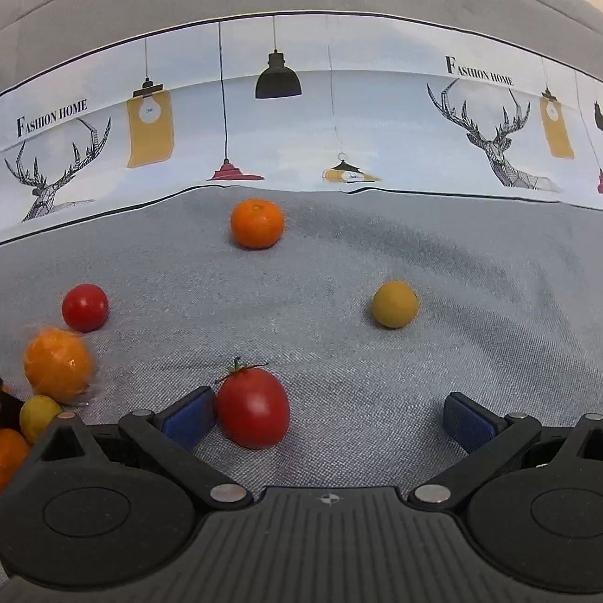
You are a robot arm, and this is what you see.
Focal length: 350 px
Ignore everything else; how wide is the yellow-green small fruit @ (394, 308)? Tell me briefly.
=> The width of the yellow-green small fruit @ (394, 308) is 2.5 cm.
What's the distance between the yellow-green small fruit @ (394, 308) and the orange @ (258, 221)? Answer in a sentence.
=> Measured point to point, the yellow-green small fruit @ (394, 308) and the orange @ (258, 221) are 11.3 cm apart.
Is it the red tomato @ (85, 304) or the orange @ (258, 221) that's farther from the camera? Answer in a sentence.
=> In terms of distance to the camera, between the red tomato @ (85, 304) and the orange @ (258, 221) the larger belongs to the orange.
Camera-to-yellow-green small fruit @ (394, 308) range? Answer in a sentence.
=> Relative to the camera, the yellow-green small fruit @ (394, 308) sits at a depth of 18.5 cm.
